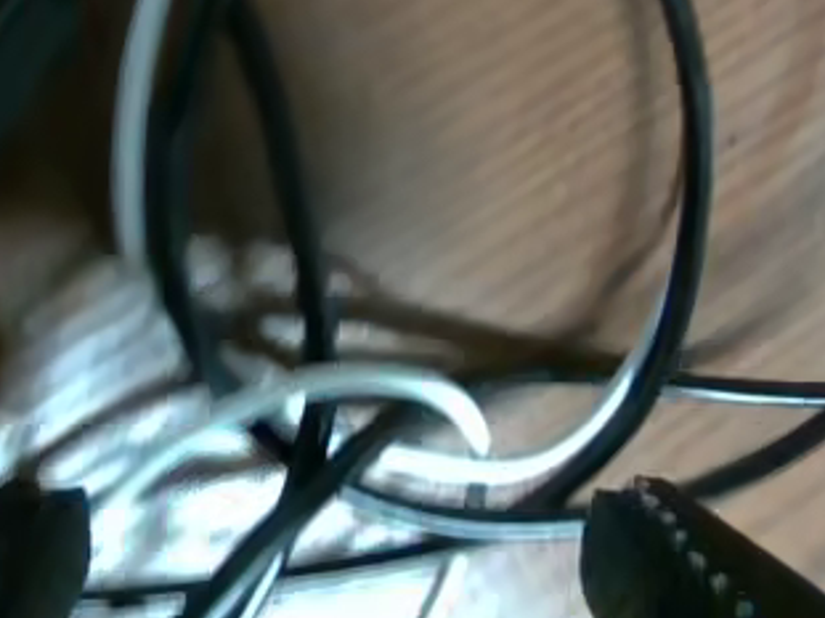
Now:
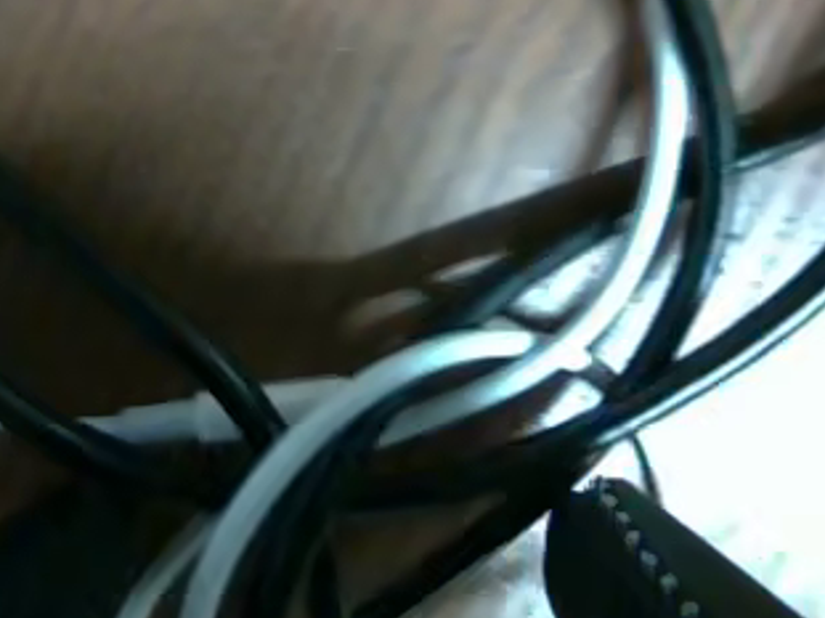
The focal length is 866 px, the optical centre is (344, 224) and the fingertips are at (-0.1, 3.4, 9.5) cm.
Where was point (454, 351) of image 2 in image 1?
[448, 403]
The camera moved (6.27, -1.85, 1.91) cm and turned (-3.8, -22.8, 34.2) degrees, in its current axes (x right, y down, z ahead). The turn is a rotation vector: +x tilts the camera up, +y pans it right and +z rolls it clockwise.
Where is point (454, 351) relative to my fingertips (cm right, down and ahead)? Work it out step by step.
Same point in image 1: (448, 403)
Lens distortion: small
With the camera's turn undone = (448, 403) rotated by (3.8, 22.8, -34.2) degrees = (896, 156)
Shift in x = 896 − 454 = 442 px
Pixels from centre = 896 − 344 = 552 px
Depth = (focal length × move right − pixels from centre × move ahead) / shift = (866 × 6.27 − 552 × 1.91) / 442 = (5429.82 − 1054.32) / 442 = 4375.5 / 442 = 9.9 cm
Right of the camera = (x − centre x) × depth / focal length = (454 − 344) × 9.9 / 866 = 1.3 cm
Down from the camera = (y − centre y) × depth / focal length = (351 − 224) × 9.9 / 866 = 1.5 cm
Offset = (right, down, depth) − fingertips = (1.3, 1.5, 9.9) − (-0.1, 3.4, 9.5) = (1.4, -1.9, 0.4) cm
Between the fingers? maybe
